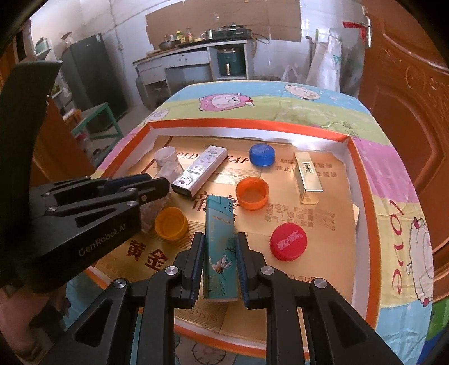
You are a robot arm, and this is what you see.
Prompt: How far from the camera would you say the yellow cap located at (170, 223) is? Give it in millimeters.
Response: 151 millimeters

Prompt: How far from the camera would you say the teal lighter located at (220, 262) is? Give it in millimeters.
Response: 111 millimeters

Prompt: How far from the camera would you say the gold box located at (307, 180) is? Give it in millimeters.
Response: 143 millimeters

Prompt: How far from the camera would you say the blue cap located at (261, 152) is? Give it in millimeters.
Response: 186 millimeters

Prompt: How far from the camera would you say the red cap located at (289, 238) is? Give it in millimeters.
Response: 120 millimeters

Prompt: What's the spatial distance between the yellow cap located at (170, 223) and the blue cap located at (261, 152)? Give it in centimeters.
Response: 12.1 centimeters

